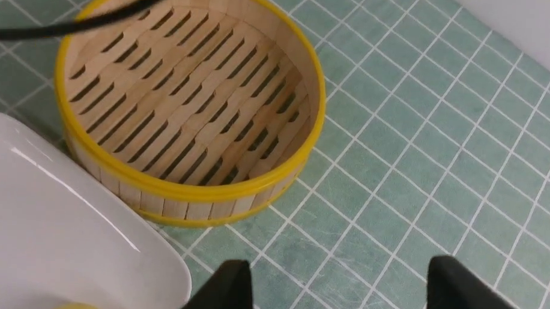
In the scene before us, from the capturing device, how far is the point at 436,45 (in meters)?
0.65

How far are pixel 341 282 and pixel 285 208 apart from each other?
0.274 ft

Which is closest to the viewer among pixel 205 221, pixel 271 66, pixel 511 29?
pixel 205 221

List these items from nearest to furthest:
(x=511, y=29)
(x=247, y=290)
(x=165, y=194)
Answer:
(x=247, y=290) < (x=165, y=194) < (x=511, y=29)

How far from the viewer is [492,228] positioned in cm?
54.1

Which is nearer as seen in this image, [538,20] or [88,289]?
[88,289]

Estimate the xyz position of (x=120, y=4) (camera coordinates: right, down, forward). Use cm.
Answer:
(-13.8, -13.5, 50.4)

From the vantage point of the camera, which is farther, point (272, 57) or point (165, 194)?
point (272, 57)

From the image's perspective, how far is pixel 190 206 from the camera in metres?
0.44

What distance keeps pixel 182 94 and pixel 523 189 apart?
0.37m

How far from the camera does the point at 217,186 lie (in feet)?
1.39

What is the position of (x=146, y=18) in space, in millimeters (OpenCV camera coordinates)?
(-123, -131, 535)

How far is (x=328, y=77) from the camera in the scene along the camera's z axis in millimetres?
589

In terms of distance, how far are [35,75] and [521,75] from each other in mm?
543

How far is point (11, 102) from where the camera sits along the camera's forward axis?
0.49m

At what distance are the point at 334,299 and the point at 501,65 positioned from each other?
0.38m

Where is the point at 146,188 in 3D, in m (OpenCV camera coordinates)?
(-0.096, 0.025, 0.419)

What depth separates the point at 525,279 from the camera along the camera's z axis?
520 millimetres

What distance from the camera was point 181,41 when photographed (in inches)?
21.12

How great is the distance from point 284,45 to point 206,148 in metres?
0.13

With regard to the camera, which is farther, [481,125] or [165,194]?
[481,125]

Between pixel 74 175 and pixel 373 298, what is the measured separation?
0.892 feet

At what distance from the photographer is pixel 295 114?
0.51m
